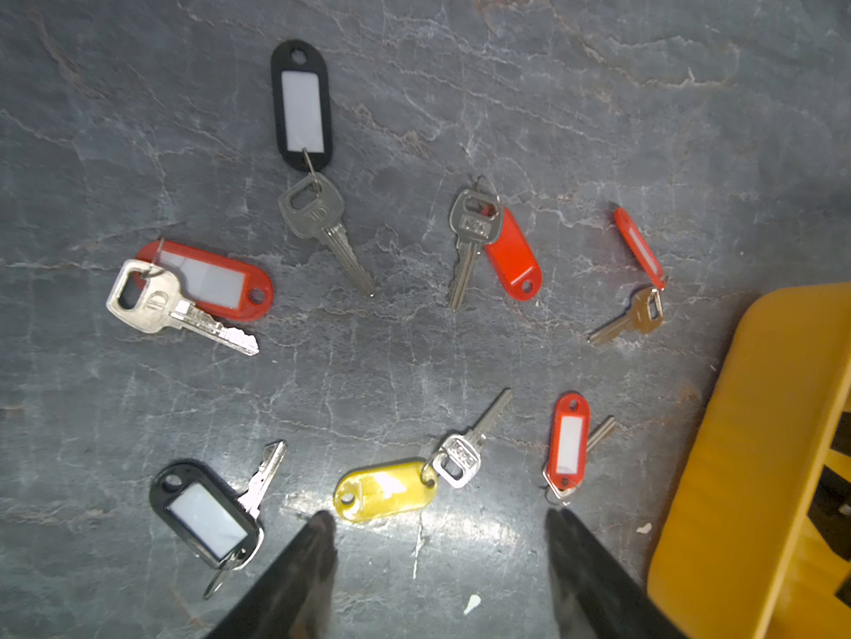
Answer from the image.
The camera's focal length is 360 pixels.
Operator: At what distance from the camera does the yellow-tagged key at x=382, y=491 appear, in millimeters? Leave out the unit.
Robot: 168
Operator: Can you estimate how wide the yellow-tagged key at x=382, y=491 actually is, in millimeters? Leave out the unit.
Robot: 23
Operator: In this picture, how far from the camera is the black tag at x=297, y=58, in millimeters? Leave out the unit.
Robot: 148
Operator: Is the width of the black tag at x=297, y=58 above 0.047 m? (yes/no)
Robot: No
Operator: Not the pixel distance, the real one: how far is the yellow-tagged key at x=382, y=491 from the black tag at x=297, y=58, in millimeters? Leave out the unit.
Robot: 181
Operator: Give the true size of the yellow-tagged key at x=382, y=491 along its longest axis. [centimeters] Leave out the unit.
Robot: 4.9
